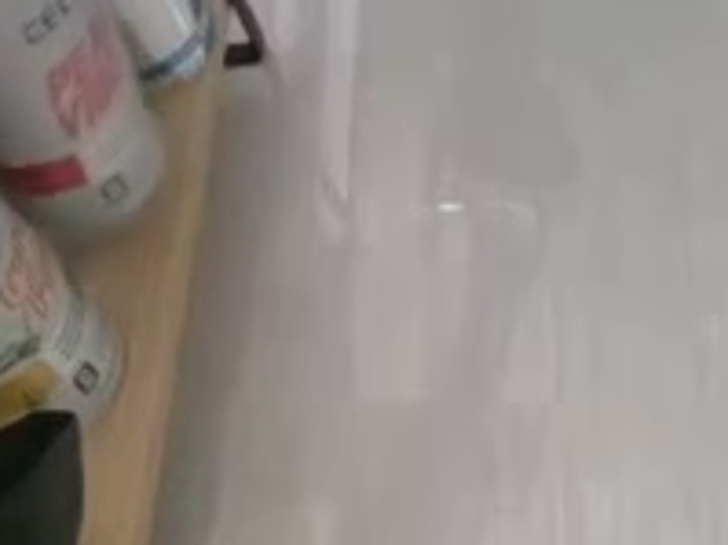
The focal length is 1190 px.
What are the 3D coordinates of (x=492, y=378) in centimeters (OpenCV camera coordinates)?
(4.3, 3.6, 40.7)

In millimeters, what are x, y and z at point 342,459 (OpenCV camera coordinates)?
(-8, 64, 406)

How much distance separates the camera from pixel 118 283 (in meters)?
0.401

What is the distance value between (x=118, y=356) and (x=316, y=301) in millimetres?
89

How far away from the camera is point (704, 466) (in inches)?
14.87

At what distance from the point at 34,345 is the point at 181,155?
116 mm

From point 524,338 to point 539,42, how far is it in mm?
128

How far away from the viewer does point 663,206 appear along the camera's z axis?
424 millimetres

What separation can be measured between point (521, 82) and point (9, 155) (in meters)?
0.208

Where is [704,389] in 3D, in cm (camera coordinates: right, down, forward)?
(11.0, 3.8, 39.0)

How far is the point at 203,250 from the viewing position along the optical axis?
0.458 m

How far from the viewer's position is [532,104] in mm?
458

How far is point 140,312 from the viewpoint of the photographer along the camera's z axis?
393mm

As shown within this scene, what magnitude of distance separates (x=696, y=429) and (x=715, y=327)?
37mm

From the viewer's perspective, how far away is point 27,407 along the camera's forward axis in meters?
0.346

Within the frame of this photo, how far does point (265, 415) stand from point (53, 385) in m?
0.095

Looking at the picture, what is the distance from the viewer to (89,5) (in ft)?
1.057

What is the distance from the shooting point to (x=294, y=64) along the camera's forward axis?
0.493 meters
